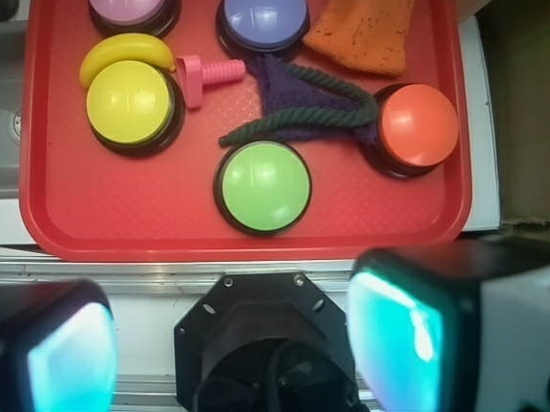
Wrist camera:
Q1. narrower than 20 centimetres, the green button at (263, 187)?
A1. Yes.

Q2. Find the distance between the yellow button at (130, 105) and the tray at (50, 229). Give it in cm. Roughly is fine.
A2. That's roughly 14 centimetres.

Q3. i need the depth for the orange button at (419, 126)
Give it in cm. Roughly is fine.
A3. I'd say 26 centimetres.

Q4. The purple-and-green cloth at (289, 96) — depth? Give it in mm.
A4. Maybe 282 millimetres.

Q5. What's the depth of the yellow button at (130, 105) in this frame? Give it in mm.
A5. The camera is 270 millimetres from the yellow button at (130, 105).

